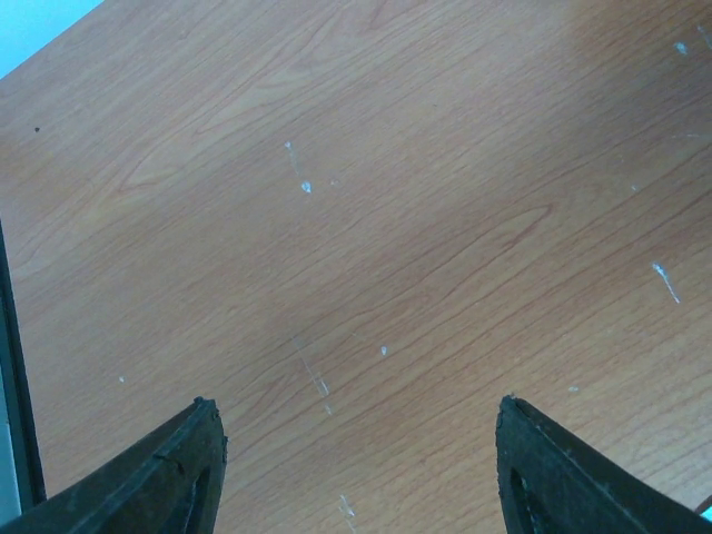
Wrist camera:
**Question:** What's the distance between the point at (542, 246) and the point at (121, 276)? I need it in centimeters.
**Answer:** Around 25.2 centimeters

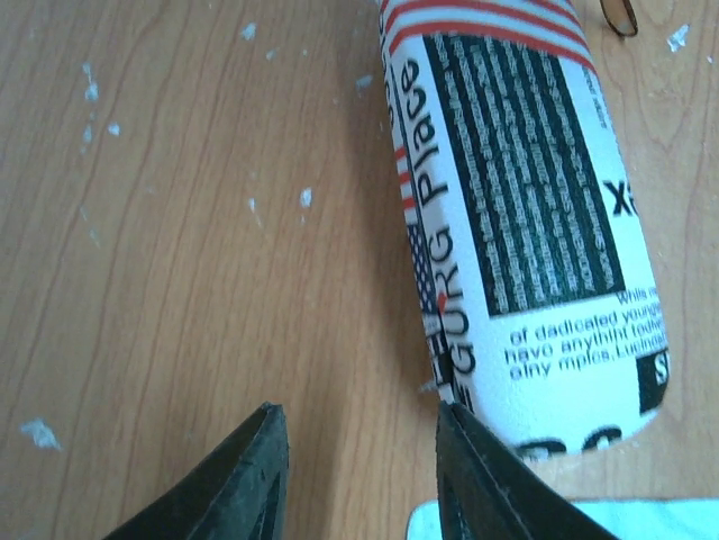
**Question:** What's the distance between the point at (399, 216) and the point at (563, 270)? I need it in centimeters.
**Answer:** Around 5.8 centimeters

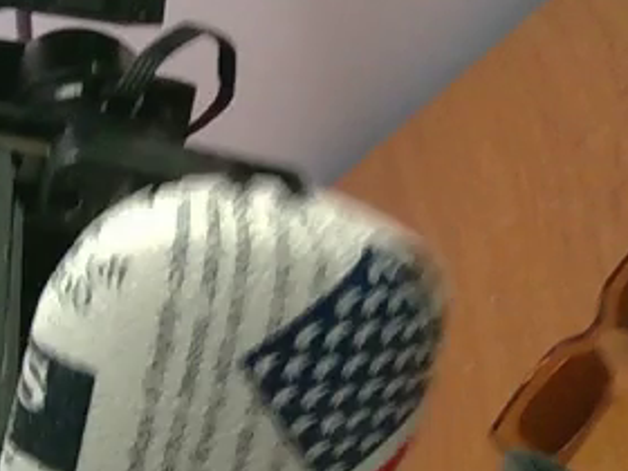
**Question:** What's the distance between the point at (344, 182) and the point at (380, 19)? I need it in centimeters.
**Answer:** Around 14.9 centimeters

